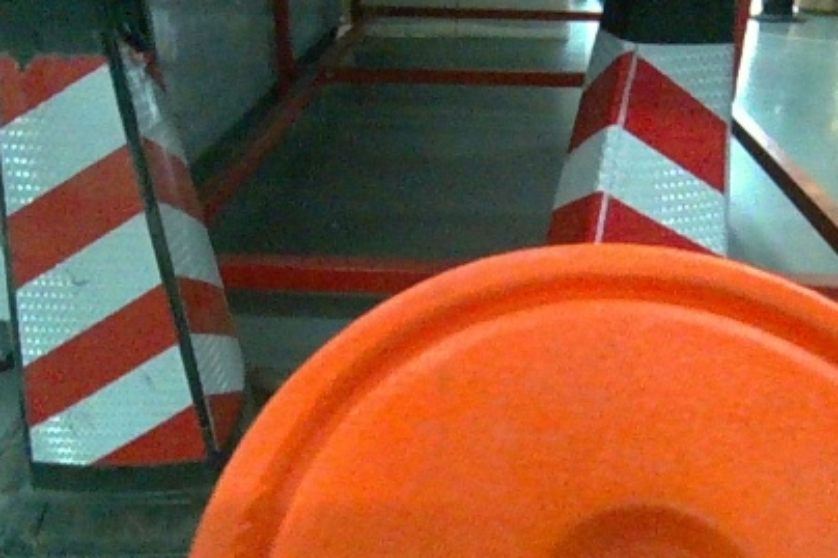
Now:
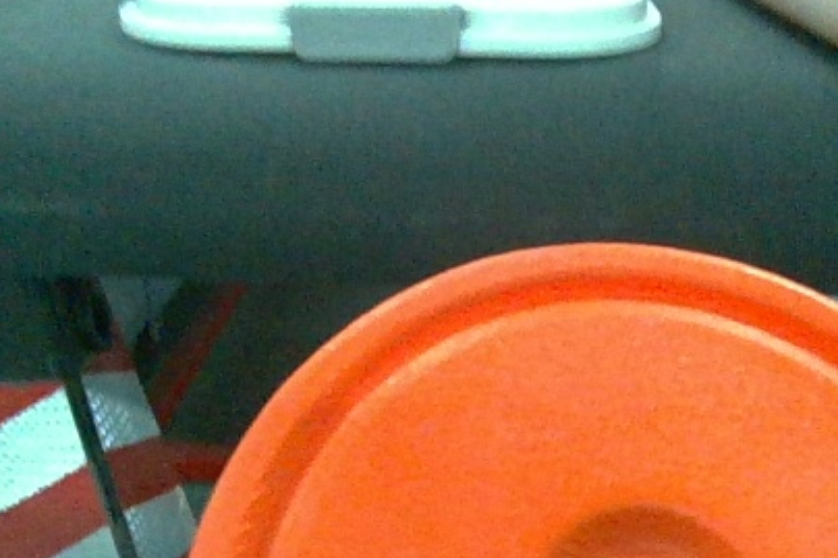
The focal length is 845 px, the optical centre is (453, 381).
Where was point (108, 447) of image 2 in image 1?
[144, 134]
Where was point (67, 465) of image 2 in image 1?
[108, 145]
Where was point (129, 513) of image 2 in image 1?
[162, 207]
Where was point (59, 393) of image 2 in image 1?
[103, 69]
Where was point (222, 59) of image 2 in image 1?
out of view
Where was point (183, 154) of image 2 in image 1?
out of view
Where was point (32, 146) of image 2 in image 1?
out of view
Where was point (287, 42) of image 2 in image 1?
out of view
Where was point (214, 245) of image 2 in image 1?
out of view
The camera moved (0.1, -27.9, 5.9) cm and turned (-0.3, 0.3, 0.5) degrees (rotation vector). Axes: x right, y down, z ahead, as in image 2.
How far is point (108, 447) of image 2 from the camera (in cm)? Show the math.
In image 1: (144, 134)
Lens distortion: small
With the camera's turn undone = (144, 134) rotated by (0.3, -0.3, -0.5) degrees = (136, 131)
Parallax in y = 131 - 447 = -316 px
Pixels from centre = 131 - 381 = -250 px
Depth = (focal length * move down - pixels from centre * move ahead) / parallax = (845 * (-27.9) - (-250) * 5.9) / (-316) = (-23575.5 - (-1475)) / (-316) = -22100.5 / (-316) = 69.9 cm
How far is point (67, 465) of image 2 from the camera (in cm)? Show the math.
In image 1: (108, 145)
Lens distortion: small
With the camera's turn undone = (108, 145) rotated by (0.3, -0.3, -0.5) degrees = (100, 143)
Parallax in y = 143 - 465 = -322 px
Pixels from centre = 143 - 381 = -238 px
Depth = (focal length * move down - pixels from centre * move ahead) / parallax = (845 * (-27.9) - (-238) * 5.9) / (-322) = (-23575.5 - (-1404.2)) / (-322) = -22171.3 / (-322) = 68.9 cm
